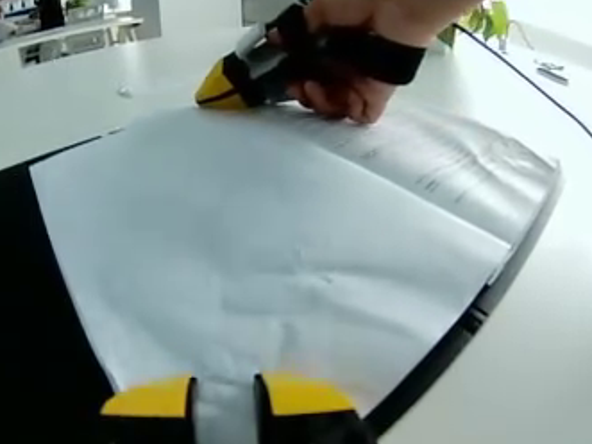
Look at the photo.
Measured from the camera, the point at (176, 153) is 26.4 cm away.
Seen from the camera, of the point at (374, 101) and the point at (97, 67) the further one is the point at (97, 67).
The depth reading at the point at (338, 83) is 29.1 cm.
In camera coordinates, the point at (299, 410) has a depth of 8.9 cm.
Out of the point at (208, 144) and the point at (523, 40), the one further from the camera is the point at (523, 40).
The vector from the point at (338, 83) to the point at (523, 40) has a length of 227.3 cm.
